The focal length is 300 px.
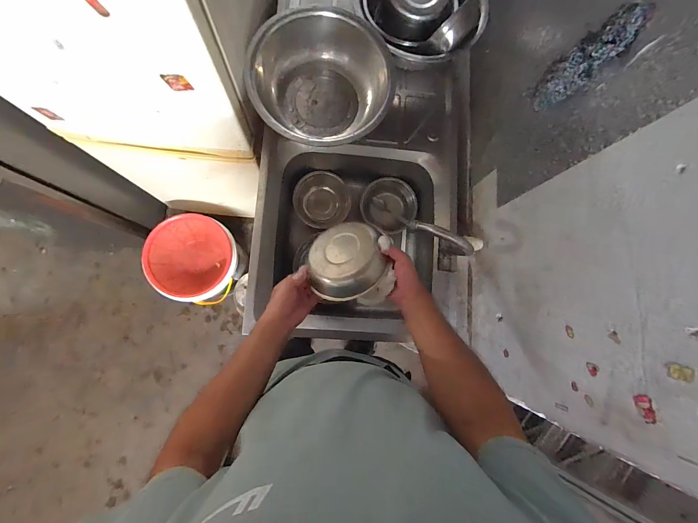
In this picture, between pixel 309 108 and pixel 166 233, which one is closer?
pixel 309 108

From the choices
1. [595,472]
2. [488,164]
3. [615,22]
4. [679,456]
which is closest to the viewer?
[679,456]

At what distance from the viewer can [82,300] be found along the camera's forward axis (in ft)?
4.688

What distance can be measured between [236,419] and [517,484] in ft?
1.159

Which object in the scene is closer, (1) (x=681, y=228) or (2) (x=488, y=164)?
(1) (x=681, y=228)

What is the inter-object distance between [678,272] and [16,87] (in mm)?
1167

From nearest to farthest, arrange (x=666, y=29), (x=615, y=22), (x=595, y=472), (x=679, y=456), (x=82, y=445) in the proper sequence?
(x=679, y=456) < (x=666, y=29) < (x=615, y=22) < (x=595, y=472) < (x=82, y=445)

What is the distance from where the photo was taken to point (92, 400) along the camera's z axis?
4.501 ft

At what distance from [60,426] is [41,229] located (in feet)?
3.013

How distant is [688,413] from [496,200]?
0.458 meters

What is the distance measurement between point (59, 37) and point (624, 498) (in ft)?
6.055

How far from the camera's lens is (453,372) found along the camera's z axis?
0.459 metres

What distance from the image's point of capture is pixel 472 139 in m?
0.800

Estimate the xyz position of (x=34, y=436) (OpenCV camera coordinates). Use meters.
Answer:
(-1.424, 0.792, 1.355)

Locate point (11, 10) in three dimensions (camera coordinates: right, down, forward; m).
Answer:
(-0.482, -0.359, 0.428)

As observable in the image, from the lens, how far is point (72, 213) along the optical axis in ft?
4.591

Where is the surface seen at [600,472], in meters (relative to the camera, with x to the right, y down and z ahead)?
(0.881, 0.742, 1.051)

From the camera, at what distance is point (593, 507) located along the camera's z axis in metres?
1.058

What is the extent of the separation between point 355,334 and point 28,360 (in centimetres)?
166.8

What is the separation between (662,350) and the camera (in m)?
0.318

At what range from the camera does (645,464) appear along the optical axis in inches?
12.89

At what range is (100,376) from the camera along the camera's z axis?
54.76 inches

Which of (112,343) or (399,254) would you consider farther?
(112,343)
